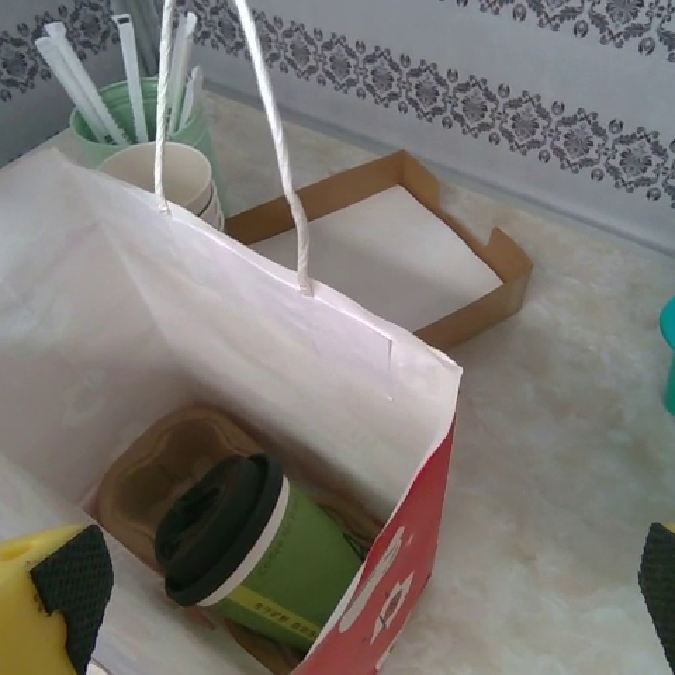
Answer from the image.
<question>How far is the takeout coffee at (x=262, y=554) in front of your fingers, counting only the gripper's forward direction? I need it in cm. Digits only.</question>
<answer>13.0</answer>
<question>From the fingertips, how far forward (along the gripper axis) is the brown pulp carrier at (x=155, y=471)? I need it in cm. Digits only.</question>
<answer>23.2</answer>
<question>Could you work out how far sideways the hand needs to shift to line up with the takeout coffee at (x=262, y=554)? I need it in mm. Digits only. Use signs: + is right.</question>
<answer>-55</answer>
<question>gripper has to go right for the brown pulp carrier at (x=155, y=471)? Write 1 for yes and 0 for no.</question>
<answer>0</answer>
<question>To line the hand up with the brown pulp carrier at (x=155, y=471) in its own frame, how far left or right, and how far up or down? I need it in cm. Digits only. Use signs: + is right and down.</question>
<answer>[-14.9, 17.0]</answer>
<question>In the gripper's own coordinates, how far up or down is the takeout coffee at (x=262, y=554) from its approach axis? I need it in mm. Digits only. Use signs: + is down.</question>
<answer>138</answer>
